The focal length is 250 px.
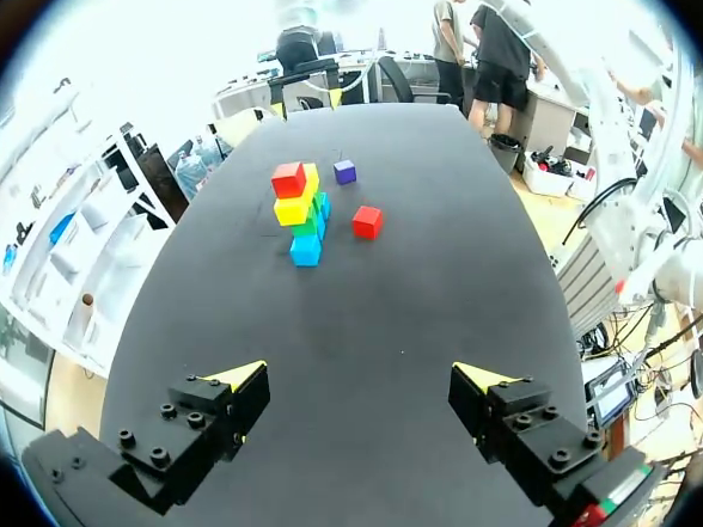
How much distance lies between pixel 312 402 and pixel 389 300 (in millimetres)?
141

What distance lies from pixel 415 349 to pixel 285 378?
14.1 centimetres

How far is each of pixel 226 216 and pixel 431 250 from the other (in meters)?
0.363

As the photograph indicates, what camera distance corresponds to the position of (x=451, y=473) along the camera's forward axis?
158 millimetres

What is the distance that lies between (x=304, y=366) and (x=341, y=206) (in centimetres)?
25.3

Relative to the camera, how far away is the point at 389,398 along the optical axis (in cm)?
21.7

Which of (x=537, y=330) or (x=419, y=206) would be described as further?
(x=419, y=206)

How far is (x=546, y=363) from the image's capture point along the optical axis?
0.203 metres

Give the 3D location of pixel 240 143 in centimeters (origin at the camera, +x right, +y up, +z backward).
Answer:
(-34.4, 37.4, -66.7)

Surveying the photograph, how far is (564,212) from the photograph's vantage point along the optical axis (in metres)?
1.416

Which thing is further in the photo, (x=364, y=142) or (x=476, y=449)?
(x=364, y=142)

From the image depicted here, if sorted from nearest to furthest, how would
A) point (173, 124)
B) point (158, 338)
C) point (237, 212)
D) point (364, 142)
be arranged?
point (158, 338)
point (237, 212)
point (364, 142)
point (173, 124)

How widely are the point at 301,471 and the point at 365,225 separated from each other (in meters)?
0.299

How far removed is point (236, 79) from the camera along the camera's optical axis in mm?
2255

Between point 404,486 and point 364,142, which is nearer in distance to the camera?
point 404,486

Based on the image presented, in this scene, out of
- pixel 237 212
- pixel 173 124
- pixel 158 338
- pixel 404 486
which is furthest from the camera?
pixel 173 124

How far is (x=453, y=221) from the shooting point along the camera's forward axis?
0.350m

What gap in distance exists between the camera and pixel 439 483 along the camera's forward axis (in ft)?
0.506

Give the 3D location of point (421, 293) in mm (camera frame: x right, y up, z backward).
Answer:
(81, -34, -284)

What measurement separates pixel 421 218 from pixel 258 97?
10.971 feet

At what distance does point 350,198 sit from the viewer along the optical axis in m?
0.407

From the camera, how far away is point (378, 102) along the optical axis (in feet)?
7.400

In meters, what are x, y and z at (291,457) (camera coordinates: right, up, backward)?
(-0.061, -0.188, -0.188)
